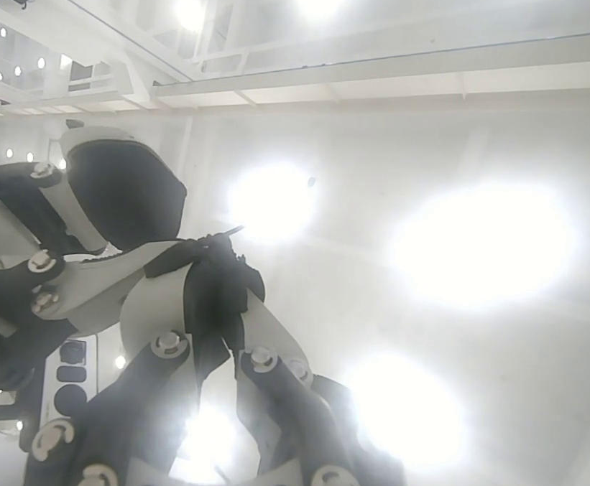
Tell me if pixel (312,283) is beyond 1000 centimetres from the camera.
Nope
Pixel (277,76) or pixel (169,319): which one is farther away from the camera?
Pixel (277,76)
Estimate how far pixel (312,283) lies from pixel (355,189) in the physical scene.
137 centimetres
